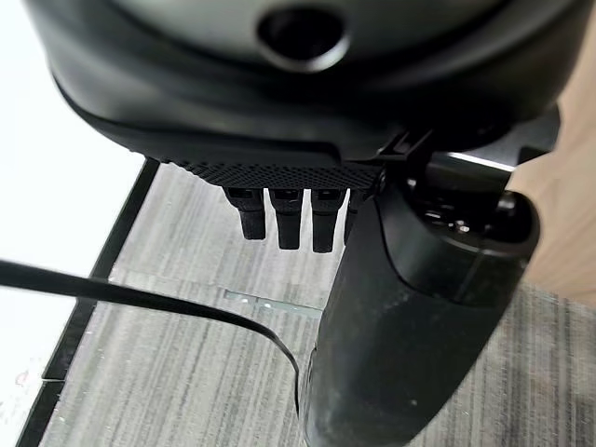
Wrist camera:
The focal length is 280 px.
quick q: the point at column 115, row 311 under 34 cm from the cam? no
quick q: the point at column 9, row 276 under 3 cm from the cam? no
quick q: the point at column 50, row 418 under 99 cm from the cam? yes
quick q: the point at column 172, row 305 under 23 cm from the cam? yes
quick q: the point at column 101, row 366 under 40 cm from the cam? no
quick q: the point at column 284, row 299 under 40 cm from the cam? no
